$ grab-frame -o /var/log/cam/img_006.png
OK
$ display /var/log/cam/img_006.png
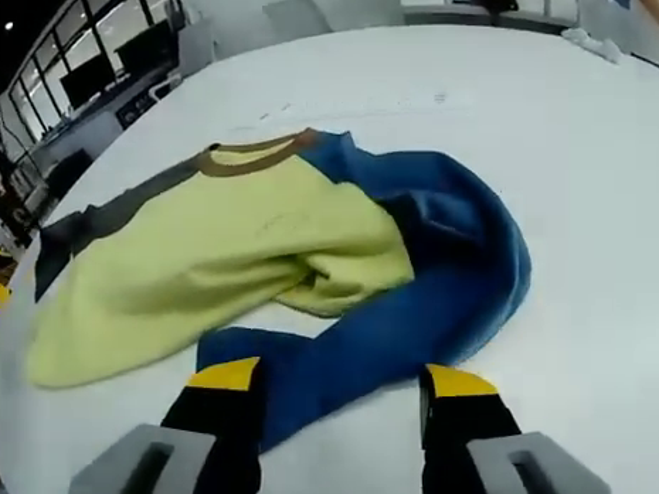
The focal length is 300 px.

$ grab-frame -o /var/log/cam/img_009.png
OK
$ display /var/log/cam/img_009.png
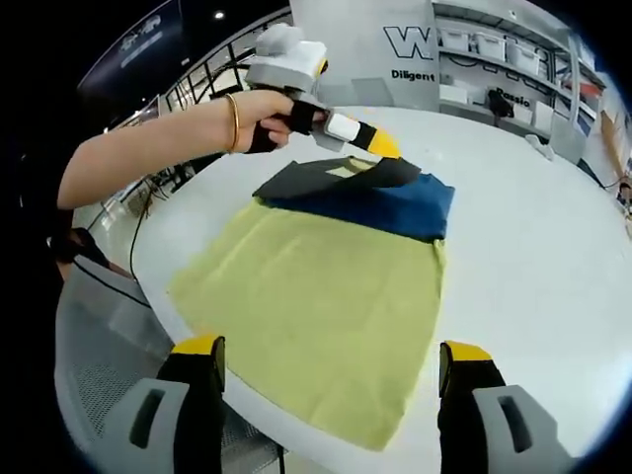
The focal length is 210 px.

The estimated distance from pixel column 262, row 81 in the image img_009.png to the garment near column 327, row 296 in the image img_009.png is 22.6 cm.
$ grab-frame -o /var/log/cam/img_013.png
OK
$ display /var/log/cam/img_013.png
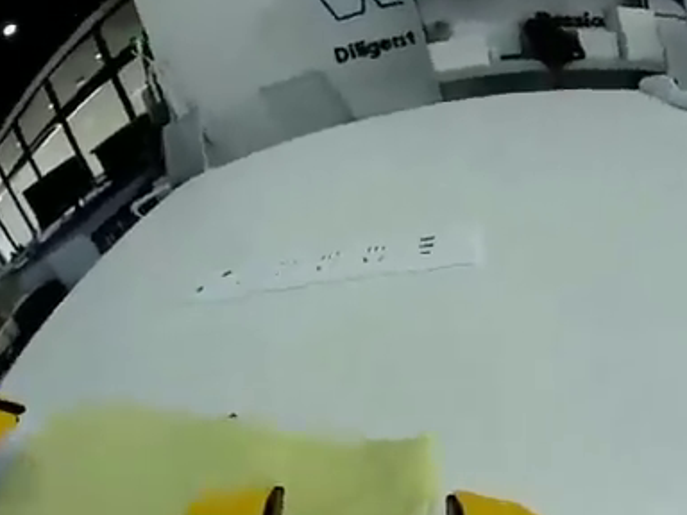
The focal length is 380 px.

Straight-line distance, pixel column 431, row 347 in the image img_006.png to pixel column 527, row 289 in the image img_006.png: 6.9 cm.
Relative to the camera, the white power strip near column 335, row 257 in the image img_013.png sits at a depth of 33.0 cm.
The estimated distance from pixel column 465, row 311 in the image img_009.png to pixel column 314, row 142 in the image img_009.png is 57.4 cm.
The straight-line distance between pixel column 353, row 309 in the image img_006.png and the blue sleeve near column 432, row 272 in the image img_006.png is 4.6 cm.
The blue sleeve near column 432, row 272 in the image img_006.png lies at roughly 15.2 cm from the camera.
